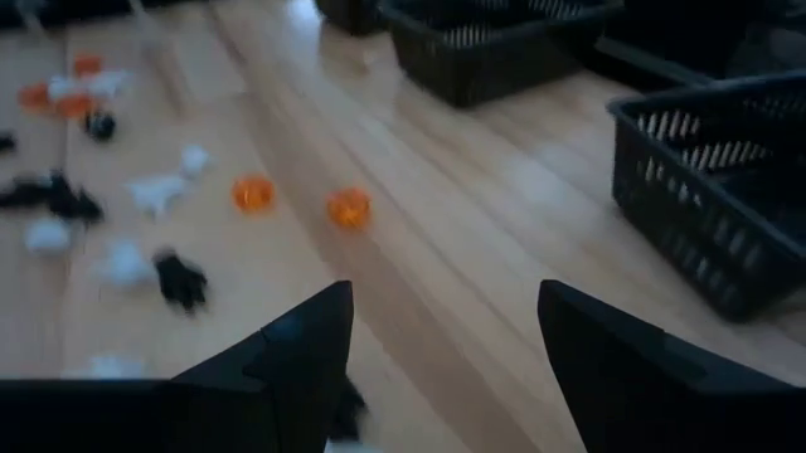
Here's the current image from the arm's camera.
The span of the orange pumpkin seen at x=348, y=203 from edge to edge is 0.022 m.
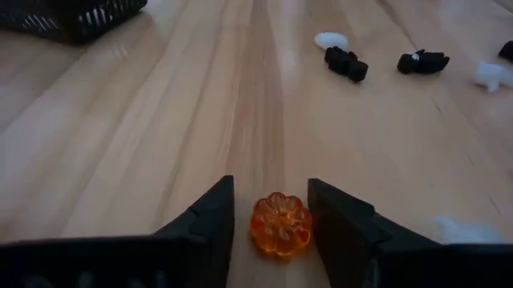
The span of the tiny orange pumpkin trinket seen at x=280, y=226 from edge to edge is 0.021 m.
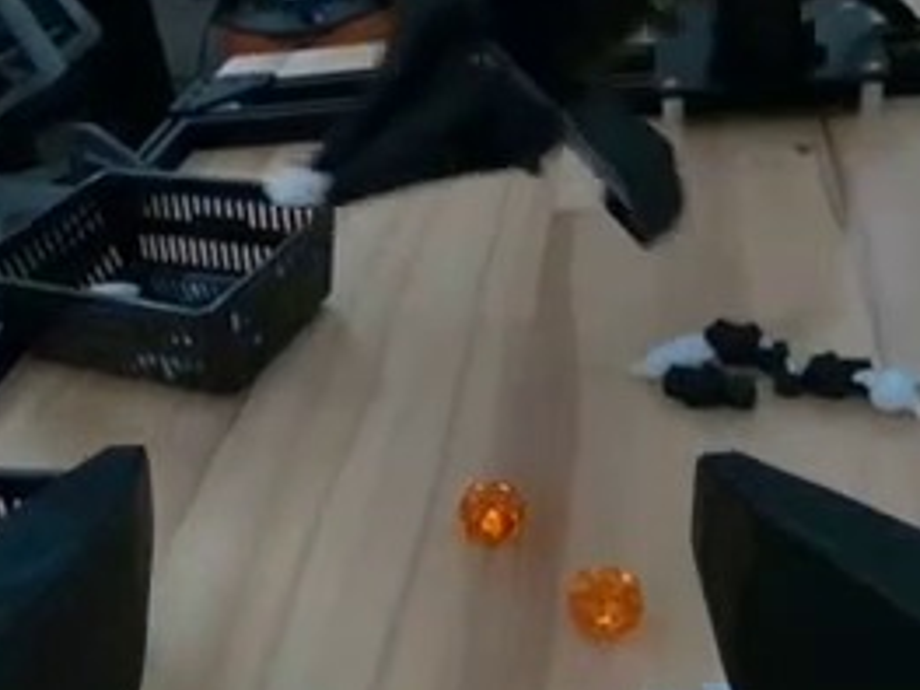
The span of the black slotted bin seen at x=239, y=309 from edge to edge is 0.159 m.
